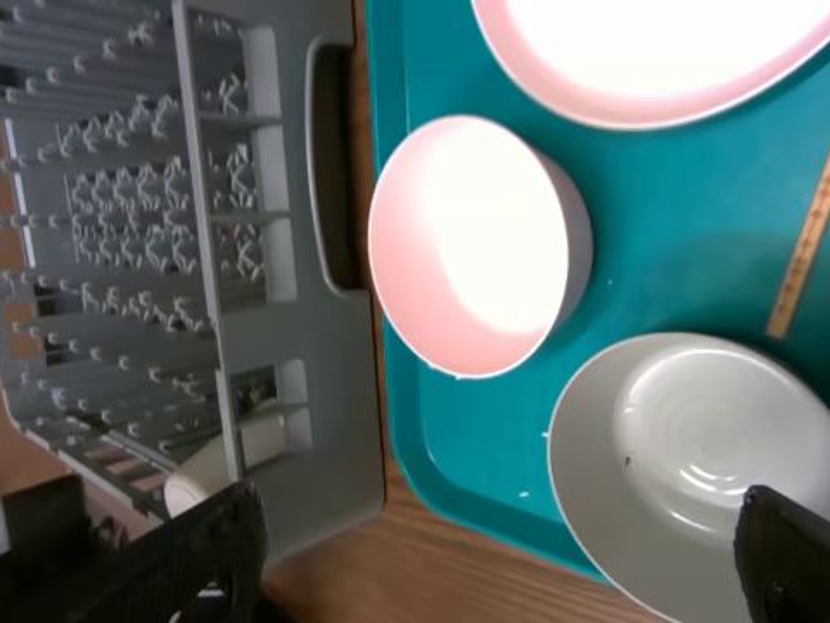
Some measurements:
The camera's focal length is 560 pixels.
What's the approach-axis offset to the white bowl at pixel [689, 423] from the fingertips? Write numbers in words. fourteen centimetres
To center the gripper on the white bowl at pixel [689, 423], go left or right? right
